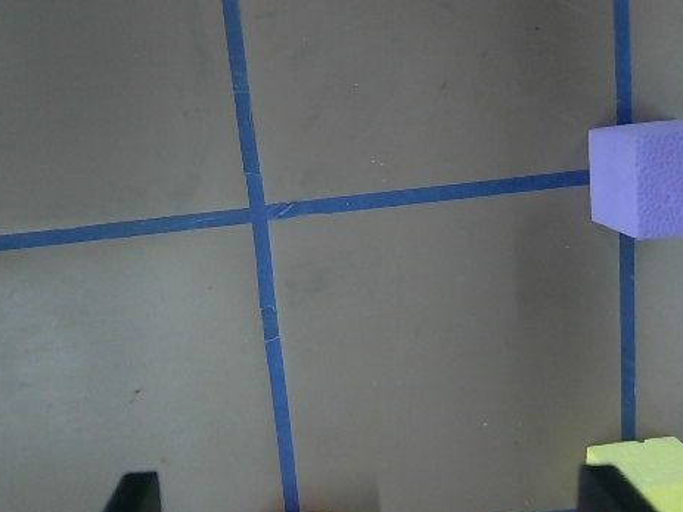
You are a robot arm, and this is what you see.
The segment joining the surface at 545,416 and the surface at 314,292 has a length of 18 cm.
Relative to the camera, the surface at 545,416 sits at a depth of 47 cm.
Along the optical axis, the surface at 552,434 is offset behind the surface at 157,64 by 7 cm.
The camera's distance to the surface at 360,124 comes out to 42 cm.
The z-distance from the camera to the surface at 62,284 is 43 cm.
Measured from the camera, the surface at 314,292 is 44 cm away.
